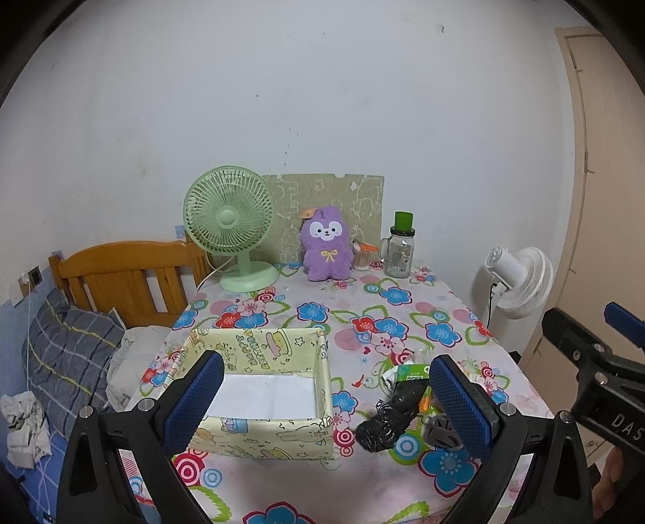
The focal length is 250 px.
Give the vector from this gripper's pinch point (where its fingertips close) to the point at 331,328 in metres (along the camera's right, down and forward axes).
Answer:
(0.014, 0.060, 0.366)

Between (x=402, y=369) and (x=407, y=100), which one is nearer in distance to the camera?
(x=402, y=369)

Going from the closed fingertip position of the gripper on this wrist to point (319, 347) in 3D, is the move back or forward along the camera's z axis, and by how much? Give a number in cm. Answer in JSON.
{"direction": "forward", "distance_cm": 18.3}

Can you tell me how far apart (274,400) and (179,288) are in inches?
25.45

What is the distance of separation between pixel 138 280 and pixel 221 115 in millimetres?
645

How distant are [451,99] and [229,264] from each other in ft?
3.08

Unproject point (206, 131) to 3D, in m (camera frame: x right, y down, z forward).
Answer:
(-0.358, -0.453, 0.585)

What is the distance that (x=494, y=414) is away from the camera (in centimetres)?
5.9

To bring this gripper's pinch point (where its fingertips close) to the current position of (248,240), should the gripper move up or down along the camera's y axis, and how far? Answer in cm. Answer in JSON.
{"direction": "up", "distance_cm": 13.0}

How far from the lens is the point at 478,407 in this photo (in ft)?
0.21

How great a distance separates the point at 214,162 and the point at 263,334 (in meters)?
0.58

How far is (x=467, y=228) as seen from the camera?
0.80 m

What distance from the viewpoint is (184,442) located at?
6.3cm

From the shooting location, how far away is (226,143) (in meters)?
0.61

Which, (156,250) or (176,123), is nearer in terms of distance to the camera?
(176,123)

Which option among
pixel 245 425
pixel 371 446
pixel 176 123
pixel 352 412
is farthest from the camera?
pixel 176 123

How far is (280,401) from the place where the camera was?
1.059 feet

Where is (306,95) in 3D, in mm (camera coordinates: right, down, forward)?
(-52, -541, 572)

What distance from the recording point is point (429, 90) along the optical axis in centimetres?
56.9

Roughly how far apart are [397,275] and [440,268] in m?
0.28

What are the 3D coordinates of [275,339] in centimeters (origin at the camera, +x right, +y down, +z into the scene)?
(-7.0, 8.1, 33.6)

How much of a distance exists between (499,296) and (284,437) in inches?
34.83

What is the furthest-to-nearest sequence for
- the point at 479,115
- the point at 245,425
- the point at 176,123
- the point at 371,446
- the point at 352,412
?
1. the point at 479,115
2. the point at 176,123
3. the point at 352,412
4. the point at 371,446
5. the point at 245,425

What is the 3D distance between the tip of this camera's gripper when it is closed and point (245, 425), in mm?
144

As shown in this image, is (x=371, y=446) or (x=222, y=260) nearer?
(x=371, y=446)

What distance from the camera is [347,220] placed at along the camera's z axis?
29.92 inches

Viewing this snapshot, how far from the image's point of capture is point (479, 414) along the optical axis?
6.3 cm
